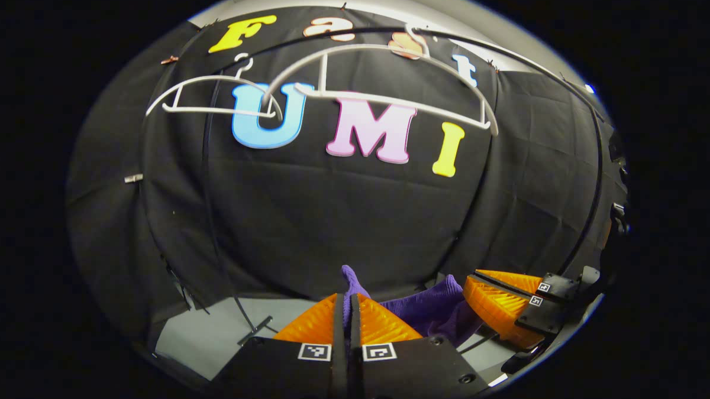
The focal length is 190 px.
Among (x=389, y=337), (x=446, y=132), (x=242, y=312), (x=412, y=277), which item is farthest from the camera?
(x=412, y=277)

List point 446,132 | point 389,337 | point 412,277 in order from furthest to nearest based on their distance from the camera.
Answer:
point 412,277, point 446,132, point 389,337

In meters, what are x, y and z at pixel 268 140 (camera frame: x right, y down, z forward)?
(-0.313, -0.250, 0.610)

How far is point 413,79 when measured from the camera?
65.1cm

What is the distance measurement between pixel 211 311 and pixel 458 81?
206.9 centimetres

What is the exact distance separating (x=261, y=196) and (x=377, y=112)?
578 mm

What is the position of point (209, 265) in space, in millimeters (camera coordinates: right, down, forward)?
(-759, 383, 717)

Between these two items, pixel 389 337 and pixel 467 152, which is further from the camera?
pixel 467 152

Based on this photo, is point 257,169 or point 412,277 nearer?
point 257,169

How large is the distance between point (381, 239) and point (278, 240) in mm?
456

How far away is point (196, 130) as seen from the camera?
1.698 ft

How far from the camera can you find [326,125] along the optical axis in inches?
25.25

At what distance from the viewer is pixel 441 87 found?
0.686 m

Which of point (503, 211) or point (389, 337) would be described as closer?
point (389, 337)

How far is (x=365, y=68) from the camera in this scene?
611 millimetres

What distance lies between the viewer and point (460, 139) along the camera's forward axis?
0.761 meters

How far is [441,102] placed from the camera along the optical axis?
70.9cm

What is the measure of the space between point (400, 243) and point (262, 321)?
91.5 centimetres

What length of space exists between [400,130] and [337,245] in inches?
23.83

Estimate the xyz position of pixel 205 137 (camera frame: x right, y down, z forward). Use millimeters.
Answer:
(-394, -195, 359)

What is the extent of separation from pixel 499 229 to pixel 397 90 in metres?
0.939

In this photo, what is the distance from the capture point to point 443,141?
2.448 ft

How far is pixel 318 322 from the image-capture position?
0.280 feet
